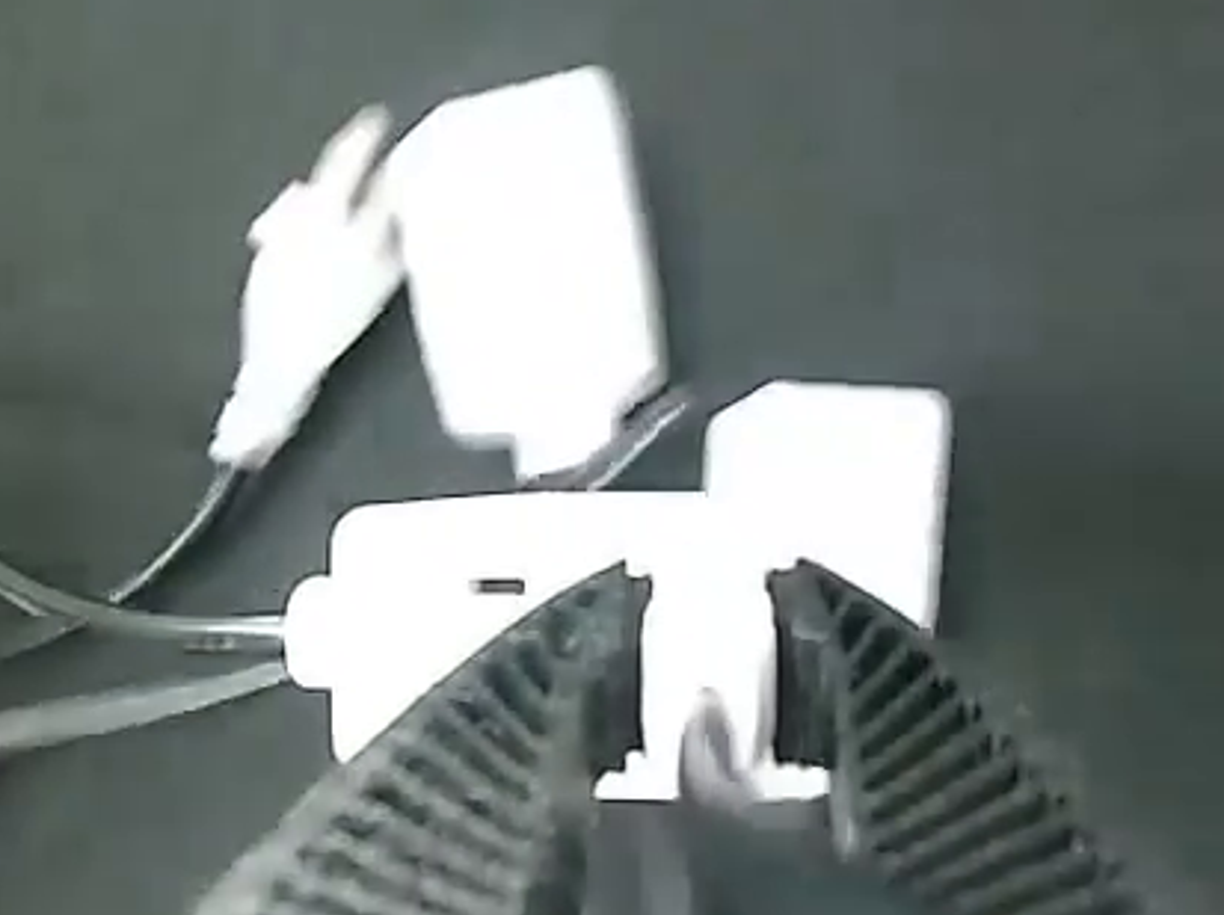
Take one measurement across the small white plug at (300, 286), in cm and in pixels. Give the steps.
Physical size ≈ 2.1 cm
Edges: (252, 251), (362, 331)
Apparent size = √((362 - 252)² + (331 - 251)²) = 136 px
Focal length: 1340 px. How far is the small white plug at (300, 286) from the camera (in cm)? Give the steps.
Depth = focal length · physical size / apparent size = 1340 · 2.1 / 136 = 20.7 cm
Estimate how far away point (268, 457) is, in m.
0.220
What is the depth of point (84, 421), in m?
0.227
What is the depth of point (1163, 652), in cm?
20.8
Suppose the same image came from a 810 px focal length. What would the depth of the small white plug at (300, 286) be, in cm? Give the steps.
Depth = focal length · physical size / apparent size = 810 · 2.1 / 136 = 12.5 cm
